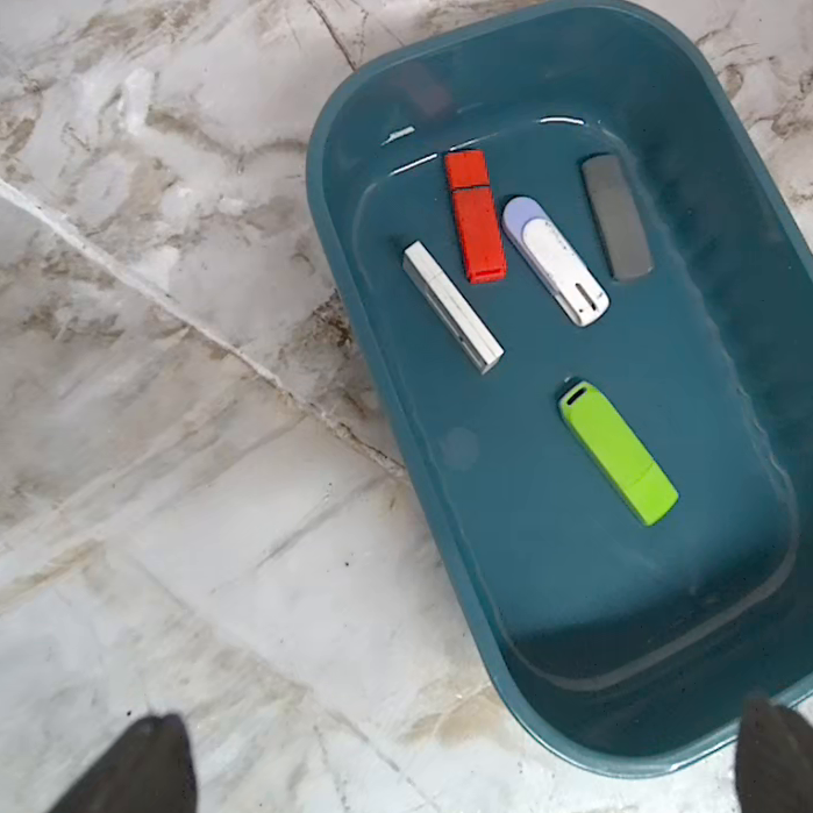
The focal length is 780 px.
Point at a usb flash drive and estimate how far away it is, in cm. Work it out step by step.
Position in the image: (554, 257)
Endpoints: (509, 200), (597, 317)
Size in pixels = sqrt((597 - 509)^2 + (317 - 200)^2) = 146 px
Actual size: about 5.9 cm
Depth = focal length * actual size / size in pixels = 780 * 5.9 / 146 = 31.5 cm
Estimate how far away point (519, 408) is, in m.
0.316
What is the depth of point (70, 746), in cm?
26.9
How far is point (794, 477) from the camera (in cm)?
31.9
